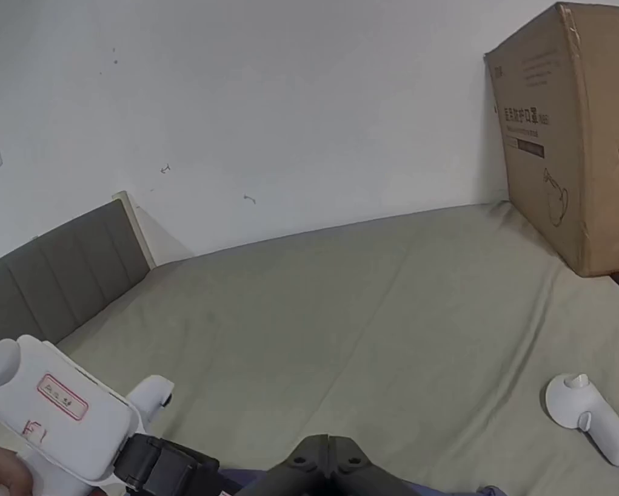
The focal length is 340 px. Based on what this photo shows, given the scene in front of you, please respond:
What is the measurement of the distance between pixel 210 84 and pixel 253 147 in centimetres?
30.2

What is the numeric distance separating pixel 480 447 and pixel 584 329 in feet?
0.87

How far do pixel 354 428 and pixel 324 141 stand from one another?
3.241 ft

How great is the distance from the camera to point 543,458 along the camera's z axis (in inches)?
9.65

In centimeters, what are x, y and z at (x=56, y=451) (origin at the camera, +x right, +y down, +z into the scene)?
(-16.8, 12.4, 15.7)

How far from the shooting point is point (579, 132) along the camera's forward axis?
447 millimetres

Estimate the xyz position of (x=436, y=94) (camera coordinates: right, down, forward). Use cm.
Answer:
(40.1, -50.9, 101.3)

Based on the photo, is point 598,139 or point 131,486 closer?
point 131,486

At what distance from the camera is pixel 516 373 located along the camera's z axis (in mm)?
365

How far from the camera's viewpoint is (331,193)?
1.23 m

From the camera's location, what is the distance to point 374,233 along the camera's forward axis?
103.4 centimetres

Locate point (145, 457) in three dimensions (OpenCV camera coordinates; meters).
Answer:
(-0.118, 0.142, 0.193)

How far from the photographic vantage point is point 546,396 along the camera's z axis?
0.30 m

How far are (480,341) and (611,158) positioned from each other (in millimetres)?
400

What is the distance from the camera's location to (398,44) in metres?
0.98

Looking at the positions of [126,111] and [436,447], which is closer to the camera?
[436,447]

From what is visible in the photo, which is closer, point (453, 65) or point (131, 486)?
point (131, 486)

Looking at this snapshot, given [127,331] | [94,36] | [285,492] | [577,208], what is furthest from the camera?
[94,36]

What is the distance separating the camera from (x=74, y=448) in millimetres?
167

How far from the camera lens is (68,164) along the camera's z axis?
1.47 meters

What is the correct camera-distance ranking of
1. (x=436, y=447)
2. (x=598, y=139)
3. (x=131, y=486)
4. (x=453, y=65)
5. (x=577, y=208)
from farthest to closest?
(x=453, y=65) > (x=577, y=208) > (x=598, y=139) > (x=436, y=447) > (x=131, y=486)

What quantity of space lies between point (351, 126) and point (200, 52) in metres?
0.64

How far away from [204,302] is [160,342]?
0.588 feet
